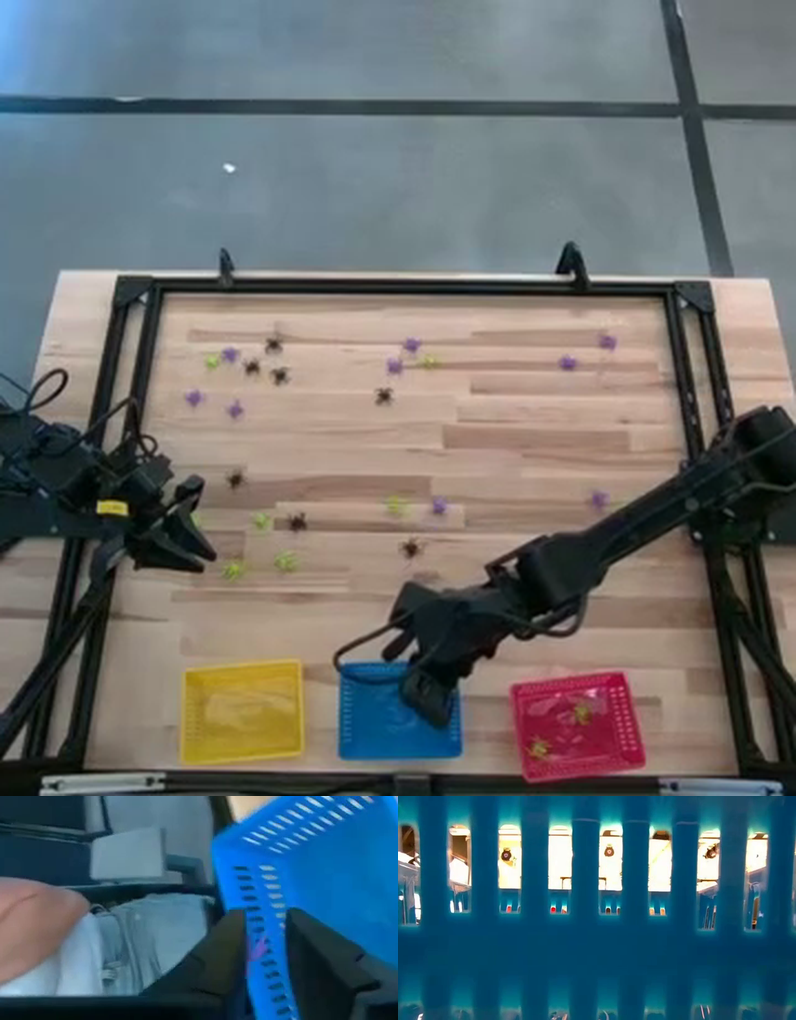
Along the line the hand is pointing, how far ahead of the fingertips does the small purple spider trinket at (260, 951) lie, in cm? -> 8.0 cm.
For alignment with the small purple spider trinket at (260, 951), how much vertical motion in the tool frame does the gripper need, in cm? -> Down: 6.6 cm.
